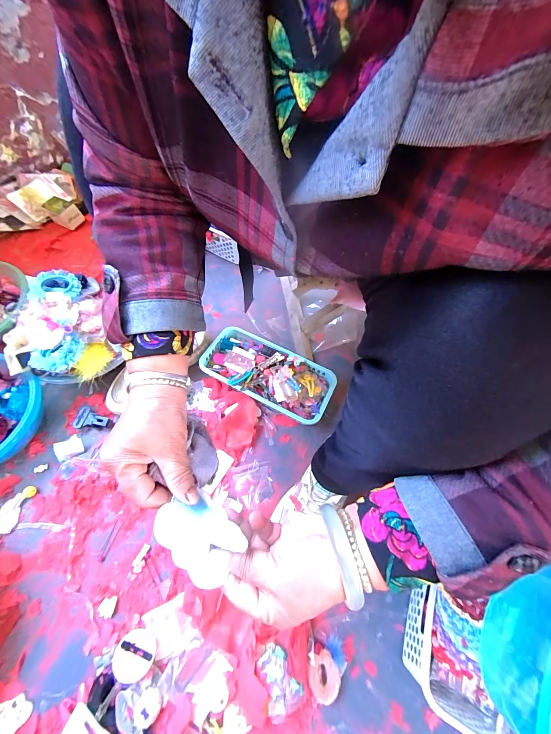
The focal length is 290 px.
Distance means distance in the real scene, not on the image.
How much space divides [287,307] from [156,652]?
65.3 cm

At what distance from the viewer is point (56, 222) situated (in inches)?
31.66

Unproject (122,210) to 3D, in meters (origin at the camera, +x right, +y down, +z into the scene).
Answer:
(-0.136, -0.139, 0.259)

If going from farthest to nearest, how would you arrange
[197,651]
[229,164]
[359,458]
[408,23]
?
1. [197,651]
2. [359,458]
3. [229,164]
4. [408,23]

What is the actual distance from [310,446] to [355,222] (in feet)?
1.55

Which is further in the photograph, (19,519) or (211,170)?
(19,519)

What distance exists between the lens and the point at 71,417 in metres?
0.56

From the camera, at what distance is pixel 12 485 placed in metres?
0.50

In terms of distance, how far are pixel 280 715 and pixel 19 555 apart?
0.44 m

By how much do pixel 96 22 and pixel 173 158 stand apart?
0.08 metres

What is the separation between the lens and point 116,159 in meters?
0.23

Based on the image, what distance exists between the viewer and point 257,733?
0.37 metres

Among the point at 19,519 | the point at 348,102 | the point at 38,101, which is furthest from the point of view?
the point at 38,101

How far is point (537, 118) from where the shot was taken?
0.09 metres

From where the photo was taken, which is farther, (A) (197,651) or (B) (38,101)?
(B) (38,101)

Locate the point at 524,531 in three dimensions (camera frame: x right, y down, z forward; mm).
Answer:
(163, 108, 191)

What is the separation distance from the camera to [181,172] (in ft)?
0.76

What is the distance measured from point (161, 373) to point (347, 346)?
0.53m

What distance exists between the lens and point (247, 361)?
582mm

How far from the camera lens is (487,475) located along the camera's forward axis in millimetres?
210

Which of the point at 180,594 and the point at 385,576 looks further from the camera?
the point at 180,594

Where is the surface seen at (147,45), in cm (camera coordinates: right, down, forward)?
(-6.6, -16.5, 14.9)

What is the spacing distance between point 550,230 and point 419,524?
19.3 cm
